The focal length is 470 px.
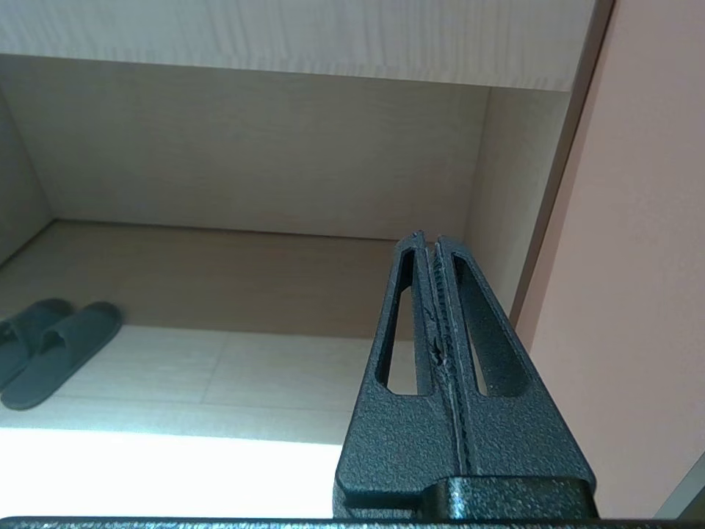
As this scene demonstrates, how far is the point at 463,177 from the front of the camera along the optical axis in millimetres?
1204

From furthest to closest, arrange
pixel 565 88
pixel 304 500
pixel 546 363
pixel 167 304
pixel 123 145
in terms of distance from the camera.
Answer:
pixel 123 145 > pixel 167 304 > pixel 304 500 > pixel 546 363 > pixel 565 88

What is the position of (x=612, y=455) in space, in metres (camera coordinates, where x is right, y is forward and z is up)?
(0.255, 0.441, -0.188)

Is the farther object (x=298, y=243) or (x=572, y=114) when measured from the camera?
(x=298, y=243)

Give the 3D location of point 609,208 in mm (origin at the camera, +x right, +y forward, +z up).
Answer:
(275, 485, 61)

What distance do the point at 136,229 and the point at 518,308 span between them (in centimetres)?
105.6

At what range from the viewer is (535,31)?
528mm

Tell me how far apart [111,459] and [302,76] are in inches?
33.39

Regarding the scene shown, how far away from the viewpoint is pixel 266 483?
31.44 inches

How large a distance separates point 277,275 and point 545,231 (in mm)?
712

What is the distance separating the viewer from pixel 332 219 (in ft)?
4.283

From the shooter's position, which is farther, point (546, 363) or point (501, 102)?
point (501, 102)

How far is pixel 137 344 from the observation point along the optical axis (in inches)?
40.91

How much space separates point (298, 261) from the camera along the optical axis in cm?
125.0

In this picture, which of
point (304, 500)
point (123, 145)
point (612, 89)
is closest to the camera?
point (612, 89)

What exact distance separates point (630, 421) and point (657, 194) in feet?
0.687

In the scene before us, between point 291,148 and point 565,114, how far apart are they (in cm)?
76.0

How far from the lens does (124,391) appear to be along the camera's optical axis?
0.946m

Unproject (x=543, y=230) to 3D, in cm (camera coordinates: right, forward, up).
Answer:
(28.1, 67.9, 5.1)

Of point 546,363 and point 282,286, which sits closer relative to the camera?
point 546,363

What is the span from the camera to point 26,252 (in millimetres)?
1267

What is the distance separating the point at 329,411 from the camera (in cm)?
90.7

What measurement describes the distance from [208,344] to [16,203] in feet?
2.157
